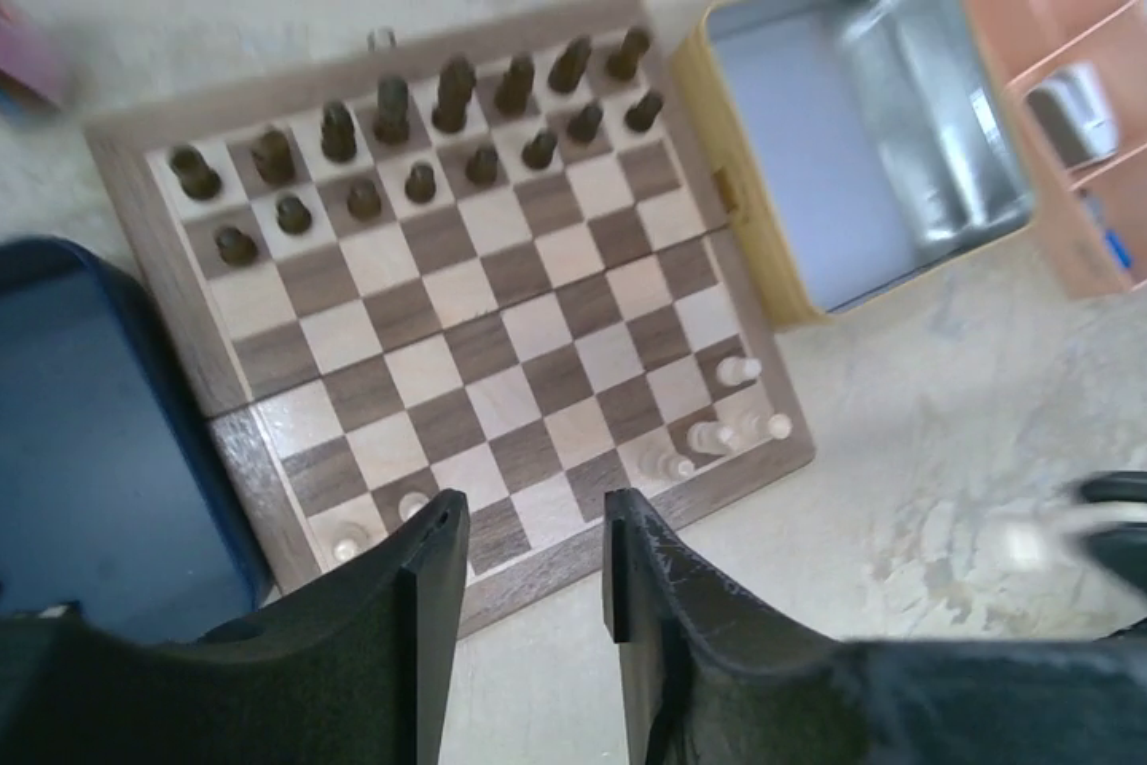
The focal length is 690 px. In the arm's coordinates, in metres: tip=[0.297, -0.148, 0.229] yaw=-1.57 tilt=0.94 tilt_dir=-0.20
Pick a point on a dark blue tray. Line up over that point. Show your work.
Dark blue tray: pixel (61, 477)
Going straight down, the gripper lands at: (453, 469)
Error right in the image ≈ -0.176 m
Error up in the image ≈ -0.004 m
Image right, in the arm's axes = (cos(yaw), sin(yaw)) = (cos(-1.57), sin(-1.57)) = (0.001, -1.000)
Image up, in the arm's axes = (-sin(yaw), cos(yaw)) = (1.000, 0.001)
Move = error right × image right + error up × image up = -0.176 × (0.001, -1.000) + (-0.004) × (1.000, 0.001) = (-0.004, 0.176) m
New position = tip + move = (0.297, -0.148) + (-0.004, 0.176) = (0.293, 0.028) m
Distance to move = √((-0.004)² + 0.176²) = 0.176 m
Already lined up (within 0.02 m)? 0.176 ≥ 0.02, so no
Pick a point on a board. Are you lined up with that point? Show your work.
Board: pixel (473, 341)
Going straight down, the gripper lands at: (453, 469)
Error right in the image ≈ 0.008 m
Error up in the image ≈ 0.064 m
Image right, in the arm's axes = (cos(yaw), sin(yaw)) = (cos(-1.57), sin(-1.57)) = (0.001, -1.000)
Image up, in the arm's axes = (-sin(yaw), cos(yaw)) = (1.000, 0.001)
Move = error right × image right + error up × image up = 0.008 × (0.001, -1.000) + 0.064 × (1.000, 0.001) = (0.064, -0.008) m
New position = tip + move = (0.297, -0.148) + (0.064, -0.008) = (0.361, -0.156) m
Distance to move = √(0.064² + (-0.008)²) = 0.064 m
Lined up (within 0.02 m)? 0.064 ≥ 0.02, so no
